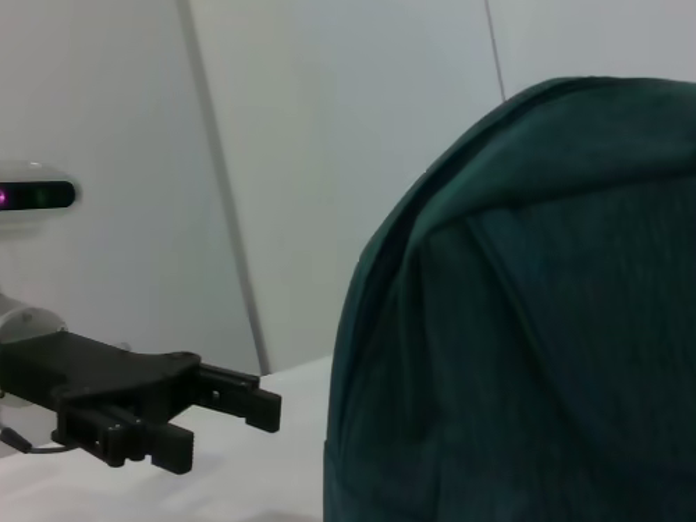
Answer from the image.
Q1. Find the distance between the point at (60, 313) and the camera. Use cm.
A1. I'd estimate 133.6 centimeters.

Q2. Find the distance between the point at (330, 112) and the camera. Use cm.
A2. I'd estimate 100.1 centimeters.

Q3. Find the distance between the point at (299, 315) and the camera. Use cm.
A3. I'd estimate 125.3 centimeters.

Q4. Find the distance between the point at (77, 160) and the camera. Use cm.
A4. I'd estimate 133.6 centimeters.

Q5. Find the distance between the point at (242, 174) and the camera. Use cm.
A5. I'd estimate 131.0 centimeters.

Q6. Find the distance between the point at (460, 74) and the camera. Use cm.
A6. I'd estimate 77.5 centimeters.

